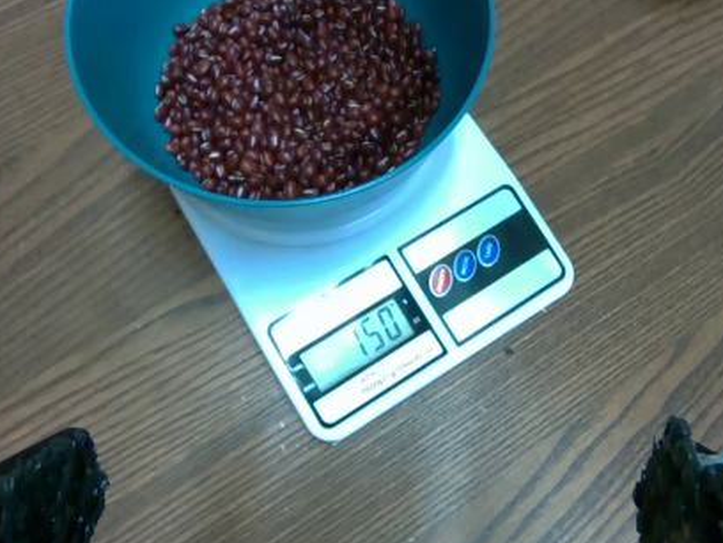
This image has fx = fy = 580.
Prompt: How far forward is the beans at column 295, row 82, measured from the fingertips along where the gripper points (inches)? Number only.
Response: 8.2

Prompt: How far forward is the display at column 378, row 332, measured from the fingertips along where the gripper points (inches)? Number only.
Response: 6.3

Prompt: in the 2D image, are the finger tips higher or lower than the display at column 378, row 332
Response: lower

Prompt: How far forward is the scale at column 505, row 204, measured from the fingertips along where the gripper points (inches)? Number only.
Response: 8.0

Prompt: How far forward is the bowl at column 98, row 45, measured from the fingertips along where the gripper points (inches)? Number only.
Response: 6.9

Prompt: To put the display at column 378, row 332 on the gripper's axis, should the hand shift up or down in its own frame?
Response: down

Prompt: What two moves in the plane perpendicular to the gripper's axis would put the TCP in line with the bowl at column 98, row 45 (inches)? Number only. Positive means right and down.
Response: (-4.6, -1.9)

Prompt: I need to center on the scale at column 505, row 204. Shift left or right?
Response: right

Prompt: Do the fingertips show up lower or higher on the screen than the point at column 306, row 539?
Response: higher

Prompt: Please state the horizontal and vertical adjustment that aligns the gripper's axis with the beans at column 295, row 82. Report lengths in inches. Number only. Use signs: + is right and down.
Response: (-1.6, -1.1)

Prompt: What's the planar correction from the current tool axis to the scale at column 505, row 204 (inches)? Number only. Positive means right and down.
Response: (2.4, 1.3)

